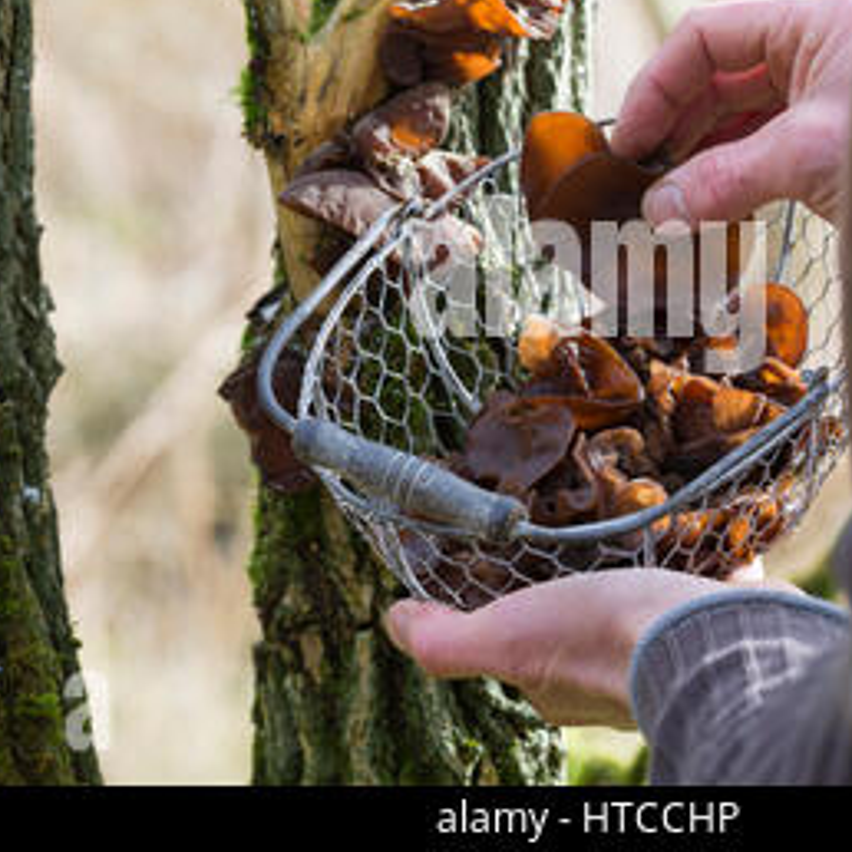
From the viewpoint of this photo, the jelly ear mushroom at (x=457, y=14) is 90.6 cm away.
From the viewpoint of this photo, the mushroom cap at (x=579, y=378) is 89.3 cm away.
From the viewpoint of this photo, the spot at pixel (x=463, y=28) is 91.2 cm away.
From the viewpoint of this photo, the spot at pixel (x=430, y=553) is 83.4 cm away.
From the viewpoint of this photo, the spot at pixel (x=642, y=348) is 92.5 cm away.
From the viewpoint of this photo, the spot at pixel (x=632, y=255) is 90.8 cm away.
